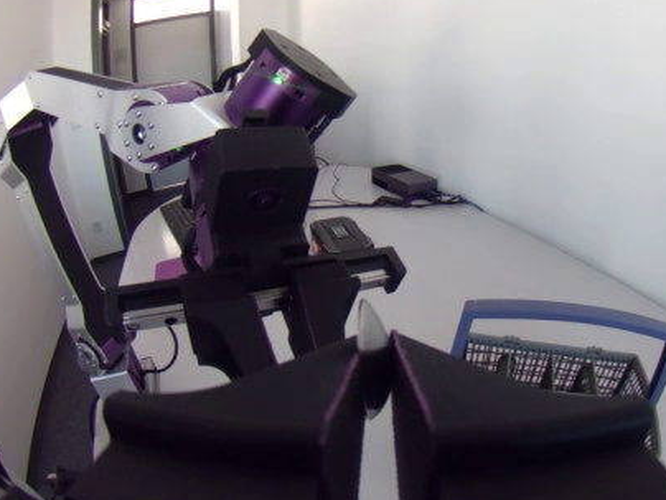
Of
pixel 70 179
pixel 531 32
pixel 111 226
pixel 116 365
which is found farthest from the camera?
pixel 111 226

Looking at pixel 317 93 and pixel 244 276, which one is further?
pixel 317 93

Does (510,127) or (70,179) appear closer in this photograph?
(510,127)

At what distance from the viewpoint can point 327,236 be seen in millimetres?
818

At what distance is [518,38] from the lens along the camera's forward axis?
2.445 ft

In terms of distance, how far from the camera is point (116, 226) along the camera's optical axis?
2.672 metres

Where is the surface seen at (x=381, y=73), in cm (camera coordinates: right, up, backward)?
(18.2, 72.0, -140.3)

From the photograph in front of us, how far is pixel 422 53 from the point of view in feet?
3.692

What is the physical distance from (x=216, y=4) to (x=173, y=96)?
180.53 inches

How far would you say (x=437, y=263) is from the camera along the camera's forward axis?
78.0 cm

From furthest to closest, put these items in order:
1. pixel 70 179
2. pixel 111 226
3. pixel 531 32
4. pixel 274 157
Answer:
pixel 111 226
pixel 70 179
pixel 531 32
pixel 274 157

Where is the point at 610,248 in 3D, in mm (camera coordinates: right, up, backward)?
(597, 1, -650)

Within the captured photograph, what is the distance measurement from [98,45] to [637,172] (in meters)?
3.116

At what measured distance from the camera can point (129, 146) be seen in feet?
0.768

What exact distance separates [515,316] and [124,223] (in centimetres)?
314.9

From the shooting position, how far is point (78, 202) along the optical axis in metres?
2.420

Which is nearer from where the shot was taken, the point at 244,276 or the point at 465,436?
the point at 465,436

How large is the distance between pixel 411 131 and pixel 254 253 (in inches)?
49.28

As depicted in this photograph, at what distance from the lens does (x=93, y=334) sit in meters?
0.368

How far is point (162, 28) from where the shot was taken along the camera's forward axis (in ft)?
11.586

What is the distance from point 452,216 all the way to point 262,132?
3.014 feet

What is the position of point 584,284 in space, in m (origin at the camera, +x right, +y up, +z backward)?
(0.512, -0.075, -0.643)

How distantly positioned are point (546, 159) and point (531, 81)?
198 mm
